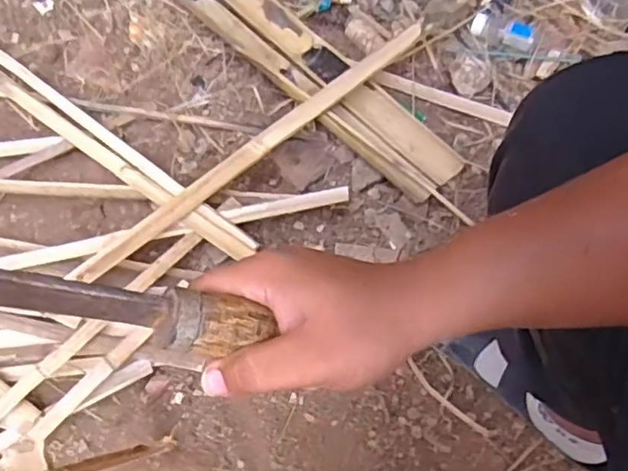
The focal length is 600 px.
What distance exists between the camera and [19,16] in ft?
3.414

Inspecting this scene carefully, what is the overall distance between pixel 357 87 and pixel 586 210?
62.0cm

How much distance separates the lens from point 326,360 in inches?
11.15

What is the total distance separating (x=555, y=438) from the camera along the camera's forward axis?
669mm

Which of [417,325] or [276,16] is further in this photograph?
[276,16]

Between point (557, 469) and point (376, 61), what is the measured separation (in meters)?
0.601

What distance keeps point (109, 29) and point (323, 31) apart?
0.359m

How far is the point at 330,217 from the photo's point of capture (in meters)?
0.843

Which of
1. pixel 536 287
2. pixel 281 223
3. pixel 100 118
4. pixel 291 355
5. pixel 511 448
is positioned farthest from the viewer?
pixel 100 118

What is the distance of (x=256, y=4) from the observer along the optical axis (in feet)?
3.143

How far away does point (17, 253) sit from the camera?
79.0 cm

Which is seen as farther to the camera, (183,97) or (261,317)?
(183,97)

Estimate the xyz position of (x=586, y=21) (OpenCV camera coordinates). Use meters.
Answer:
(0.420, -0.329, 0.972)

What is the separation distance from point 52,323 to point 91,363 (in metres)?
0.070

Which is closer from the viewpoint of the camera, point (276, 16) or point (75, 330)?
point (75, 330)

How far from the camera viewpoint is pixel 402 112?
35.31 inches

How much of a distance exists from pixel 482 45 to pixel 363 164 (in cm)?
28.7

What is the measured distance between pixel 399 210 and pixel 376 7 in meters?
0.366

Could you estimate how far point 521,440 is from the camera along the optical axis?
28.61 inches

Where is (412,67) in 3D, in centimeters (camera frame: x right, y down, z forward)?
(15.3, -26.1, 96.7)

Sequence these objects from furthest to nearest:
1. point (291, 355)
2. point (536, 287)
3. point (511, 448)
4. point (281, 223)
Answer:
point (281, 223), point (511, 448), point (536, 287), point (291, 355)

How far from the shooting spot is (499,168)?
44.2 cm

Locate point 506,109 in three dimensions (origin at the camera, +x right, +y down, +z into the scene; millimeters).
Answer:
(290, -188, 937)
